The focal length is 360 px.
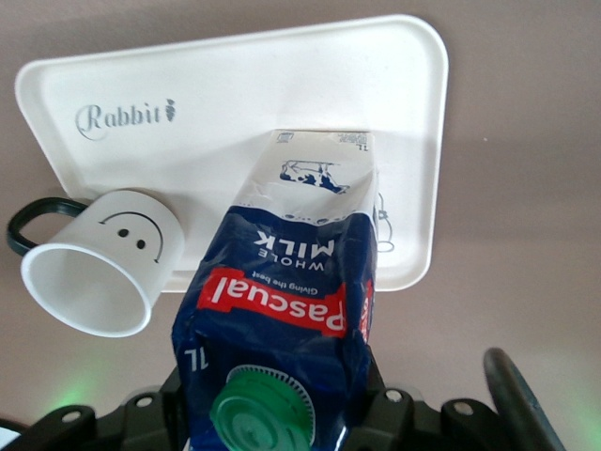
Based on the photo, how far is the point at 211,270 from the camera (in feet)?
0.440

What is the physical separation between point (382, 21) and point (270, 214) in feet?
0.486

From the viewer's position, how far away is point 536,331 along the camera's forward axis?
358 mm

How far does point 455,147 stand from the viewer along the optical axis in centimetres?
26.5

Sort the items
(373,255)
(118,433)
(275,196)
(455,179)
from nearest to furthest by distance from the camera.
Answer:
(118,433) → (373,255) → (275,196) → (455,179)

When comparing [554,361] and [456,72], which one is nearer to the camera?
[456,72]

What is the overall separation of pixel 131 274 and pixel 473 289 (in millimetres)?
293

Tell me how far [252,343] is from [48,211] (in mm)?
288

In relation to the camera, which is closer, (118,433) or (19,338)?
(118,433)

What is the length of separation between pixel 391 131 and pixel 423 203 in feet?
0.218

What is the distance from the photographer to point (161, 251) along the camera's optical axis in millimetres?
290

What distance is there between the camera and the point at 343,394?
0.110 meters

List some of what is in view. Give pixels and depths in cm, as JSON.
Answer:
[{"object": "tray", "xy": [236, 102], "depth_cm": 26.3}, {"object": "cup", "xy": [104, 273], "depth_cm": 29.8}, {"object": "carton", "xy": [290, 273], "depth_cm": 13.8}]

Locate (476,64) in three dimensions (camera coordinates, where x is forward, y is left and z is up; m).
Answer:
(0.232, -0.112, 0.105)

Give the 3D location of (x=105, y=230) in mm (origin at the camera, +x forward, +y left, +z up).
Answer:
(262, 143, -3)

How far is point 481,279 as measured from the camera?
13.01 inches

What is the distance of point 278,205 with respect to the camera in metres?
0.172

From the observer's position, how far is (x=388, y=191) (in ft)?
0.943
